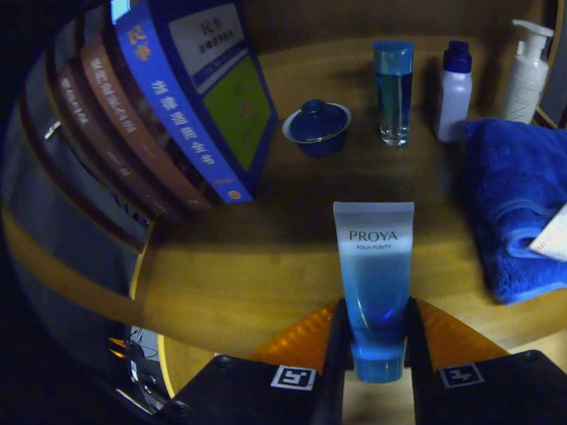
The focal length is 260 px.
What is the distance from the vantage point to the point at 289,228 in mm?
250

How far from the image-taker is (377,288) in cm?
11.2

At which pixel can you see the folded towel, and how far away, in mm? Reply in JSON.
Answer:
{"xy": [546, 202], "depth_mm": 100}

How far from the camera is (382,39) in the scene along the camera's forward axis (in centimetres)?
22.5

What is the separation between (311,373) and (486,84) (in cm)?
39.5

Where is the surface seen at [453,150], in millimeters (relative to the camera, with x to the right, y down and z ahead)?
(183, -79, 231)

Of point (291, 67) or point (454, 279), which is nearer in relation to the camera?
point (454, 279)

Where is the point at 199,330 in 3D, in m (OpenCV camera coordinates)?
(-0.093, 0.128, 0.219)

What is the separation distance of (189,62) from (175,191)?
0.159 m

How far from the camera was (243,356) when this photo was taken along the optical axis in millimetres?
192

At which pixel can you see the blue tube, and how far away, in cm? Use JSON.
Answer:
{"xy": [374, 274], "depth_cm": 11.3}

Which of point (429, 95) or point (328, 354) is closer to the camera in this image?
point (328, 354)

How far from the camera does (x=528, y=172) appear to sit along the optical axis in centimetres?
11.1

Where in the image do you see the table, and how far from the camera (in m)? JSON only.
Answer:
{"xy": [245, 274], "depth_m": 0.238}

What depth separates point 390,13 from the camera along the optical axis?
0.624ft

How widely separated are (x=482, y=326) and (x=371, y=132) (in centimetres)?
27.3

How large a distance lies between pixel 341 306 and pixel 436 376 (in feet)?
0.252

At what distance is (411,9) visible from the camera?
17.5cm

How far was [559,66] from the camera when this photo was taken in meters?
0.120

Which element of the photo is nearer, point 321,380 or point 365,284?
point 321,380
